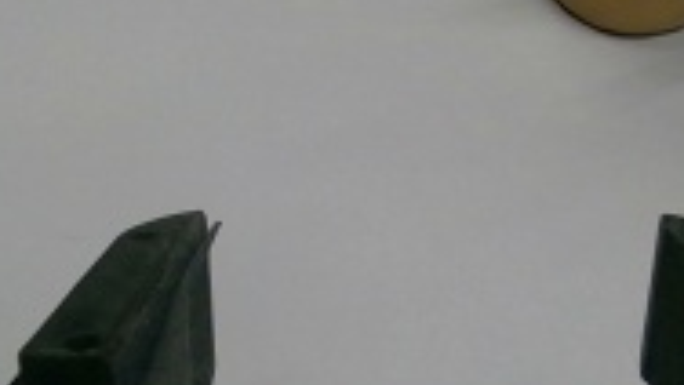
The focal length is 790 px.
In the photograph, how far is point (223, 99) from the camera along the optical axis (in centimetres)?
30.5

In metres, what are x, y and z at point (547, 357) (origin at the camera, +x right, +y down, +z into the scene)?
(0.059, 0.047, 0.223)

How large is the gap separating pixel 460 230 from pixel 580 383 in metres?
0.07

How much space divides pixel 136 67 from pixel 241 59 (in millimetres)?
43

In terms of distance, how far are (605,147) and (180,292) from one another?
26.2 centimetres

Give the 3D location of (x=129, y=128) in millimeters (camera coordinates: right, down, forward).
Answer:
(-75, -22, 283)

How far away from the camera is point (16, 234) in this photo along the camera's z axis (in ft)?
0.76

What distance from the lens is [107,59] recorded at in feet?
1.04

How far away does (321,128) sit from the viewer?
299 millimetres

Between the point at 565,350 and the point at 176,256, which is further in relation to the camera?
the point at 565,350

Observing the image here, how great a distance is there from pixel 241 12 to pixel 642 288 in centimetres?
21.3

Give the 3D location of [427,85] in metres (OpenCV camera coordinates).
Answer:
(0.036, -0.045, 0.334)

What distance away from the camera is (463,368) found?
0.707 ft

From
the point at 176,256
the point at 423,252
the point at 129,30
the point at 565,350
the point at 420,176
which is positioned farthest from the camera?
the point at 129,30

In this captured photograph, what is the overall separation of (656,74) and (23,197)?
0.918ft

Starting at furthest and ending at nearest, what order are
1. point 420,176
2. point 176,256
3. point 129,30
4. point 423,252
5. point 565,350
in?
point 129,30, point 420,176, point 423,252, point 565,350, point 176,256

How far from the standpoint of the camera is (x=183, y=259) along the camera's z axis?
88 mm

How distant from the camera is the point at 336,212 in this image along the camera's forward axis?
0.26 metres

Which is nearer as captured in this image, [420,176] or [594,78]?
[420,176]

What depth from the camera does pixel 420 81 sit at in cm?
33.6

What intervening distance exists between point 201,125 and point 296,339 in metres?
0.11

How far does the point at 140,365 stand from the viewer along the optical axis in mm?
74
